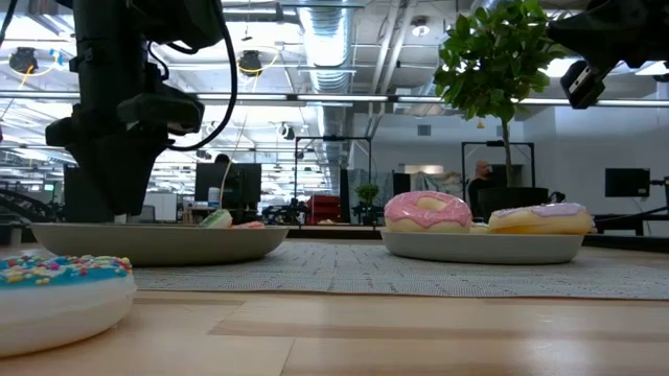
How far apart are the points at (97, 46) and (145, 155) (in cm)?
10.0
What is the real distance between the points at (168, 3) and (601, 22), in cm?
41.1
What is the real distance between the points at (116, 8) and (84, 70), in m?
0.062
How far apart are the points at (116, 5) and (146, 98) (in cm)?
11.7
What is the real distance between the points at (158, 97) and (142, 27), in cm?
8.1
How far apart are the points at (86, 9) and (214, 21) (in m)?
0.107
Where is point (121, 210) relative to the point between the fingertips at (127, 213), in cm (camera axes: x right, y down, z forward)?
-1.1, -0.2, 0.9
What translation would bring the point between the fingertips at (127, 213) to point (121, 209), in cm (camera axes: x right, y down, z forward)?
-1.1, -0.4, 0.9
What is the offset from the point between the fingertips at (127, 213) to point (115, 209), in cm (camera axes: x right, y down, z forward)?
-1.4, -0.4, 0.4
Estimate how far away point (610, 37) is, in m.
0.339
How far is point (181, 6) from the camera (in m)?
0.277
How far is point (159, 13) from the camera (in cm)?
28.3
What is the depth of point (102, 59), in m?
0.295
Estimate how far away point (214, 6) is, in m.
0.313
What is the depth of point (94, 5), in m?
0.296
